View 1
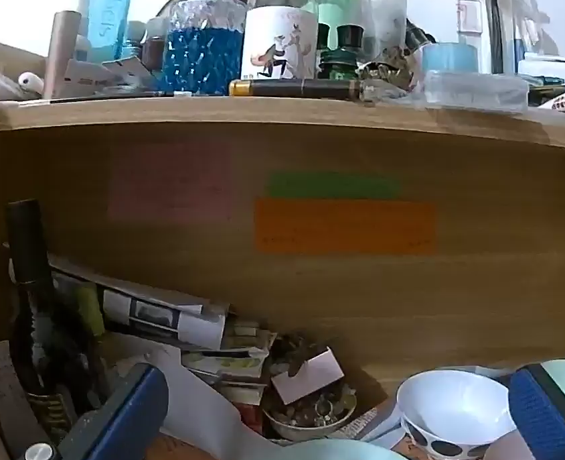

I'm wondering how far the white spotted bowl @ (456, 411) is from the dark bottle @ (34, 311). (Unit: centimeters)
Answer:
About 45.6cm
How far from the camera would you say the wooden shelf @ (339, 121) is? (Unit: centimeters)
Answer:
About 22.4cm
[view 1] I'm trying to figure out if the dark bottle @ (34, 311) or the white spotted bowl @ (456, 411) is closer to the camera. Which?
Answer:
The dark bottle
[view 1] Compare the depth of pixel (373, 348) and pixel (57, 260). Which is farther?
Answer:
Pixel (373, 348)
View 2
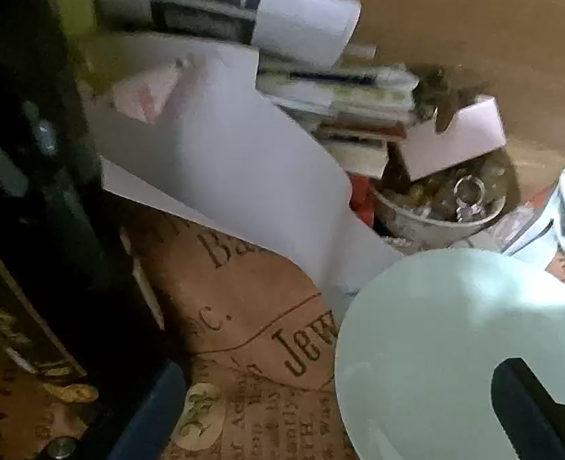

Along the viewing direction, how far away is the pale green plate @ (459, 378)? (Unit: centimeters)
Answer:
About 20.0cm
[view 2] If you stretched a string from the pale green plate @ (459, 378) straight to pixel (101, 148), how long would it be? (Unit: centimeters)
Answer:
About 20.5cm
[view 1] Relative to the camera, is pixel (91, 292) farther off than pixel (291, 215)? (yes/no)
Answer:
No
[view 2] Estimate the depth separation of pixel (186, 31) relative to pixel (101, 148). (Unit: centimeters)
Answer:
About 3.0cm
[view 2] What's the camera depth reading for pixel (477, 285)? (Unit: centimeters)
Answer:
About 24.2cm
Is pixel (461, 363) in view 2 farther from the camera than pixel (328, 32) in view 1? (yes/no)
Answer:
No
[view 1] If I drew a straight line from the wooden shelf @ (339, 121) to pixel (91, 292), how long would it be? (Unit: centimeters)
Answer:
About 24.7cm
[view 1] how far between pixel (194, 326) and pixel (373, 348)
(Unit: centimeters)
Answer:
About 24.2cm
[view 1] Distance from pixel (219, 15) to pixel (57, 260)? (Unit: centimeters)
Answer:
About 25.4cm
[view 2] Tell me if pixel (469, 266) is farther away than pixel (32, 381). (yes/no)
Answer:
Yes
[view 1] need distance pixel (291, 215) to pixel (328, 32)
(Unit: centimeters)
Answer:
About 20.8cm
